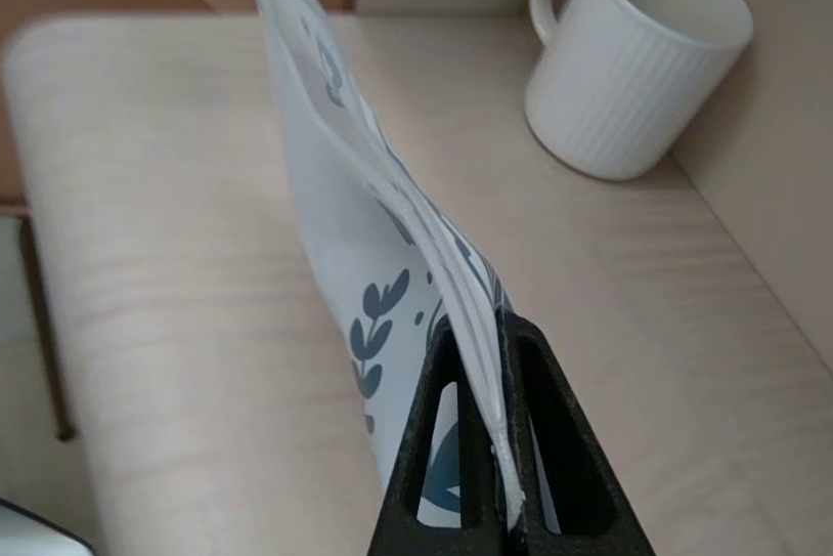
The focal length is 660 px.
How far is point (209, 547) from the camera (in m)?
0.22
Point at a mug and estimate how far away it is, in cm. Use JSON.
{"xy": [646, 39], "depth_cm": 32.0}
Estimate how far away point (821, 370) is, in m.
0.36
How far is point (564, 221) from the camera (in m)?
0.36
